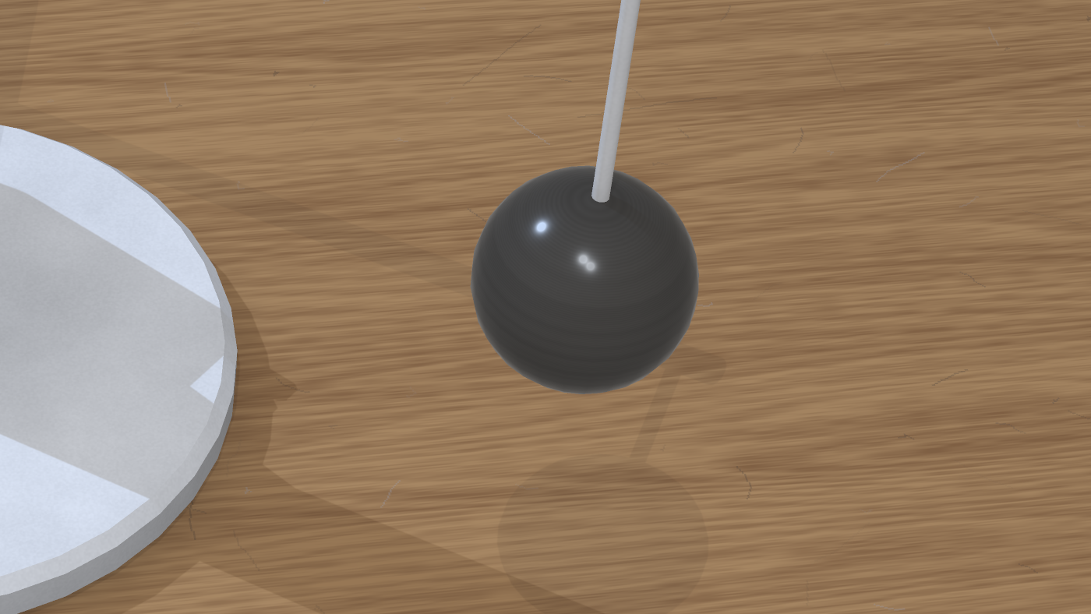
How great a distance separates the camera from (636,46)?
0.97 metres

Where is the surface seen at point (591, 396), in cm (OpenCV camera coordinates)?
(1.1, 2.1, 87.8)

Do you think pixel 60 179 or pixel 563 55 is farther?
pixel 563 55

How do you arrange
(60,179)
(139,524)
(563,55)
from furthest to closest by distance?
1. (563,55)
2. (60,179)
3. (139,524)

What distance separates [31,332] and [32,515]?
0.06 m

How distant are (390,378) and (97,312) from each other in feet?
0.23

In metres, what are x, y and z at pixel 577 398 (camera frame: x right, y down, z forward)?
(0.008, 0.022, 0.877)

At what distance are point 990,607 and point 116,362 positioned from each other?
211 mm

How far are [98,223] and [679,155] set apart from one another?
15.4cm

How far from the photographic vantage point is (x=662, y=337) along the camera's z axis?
67.4cm

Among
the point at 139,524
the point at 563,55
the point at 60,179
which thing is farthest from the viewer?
the point at 563,55

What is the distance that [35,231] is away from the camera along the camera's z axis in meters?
0.88

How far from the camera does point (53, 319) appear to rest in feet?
2.82

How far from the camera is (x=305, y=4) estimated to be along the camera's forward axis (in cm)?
96.5

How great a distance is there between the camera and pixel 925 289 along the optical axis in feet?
3.00

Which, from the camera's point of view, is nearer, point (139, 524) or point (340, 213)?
point (139, 524)

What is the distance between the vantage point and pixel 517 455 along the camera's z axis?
0.86 m

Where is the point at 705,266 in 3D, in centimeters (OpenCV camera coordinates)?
(4.0, -1.0, 91.2)

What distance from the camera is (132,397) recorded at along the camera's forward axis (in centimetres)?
84.5

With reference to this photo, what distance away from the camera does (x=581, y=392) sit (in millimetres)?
682

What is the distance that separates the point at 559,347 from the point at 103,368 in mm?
209
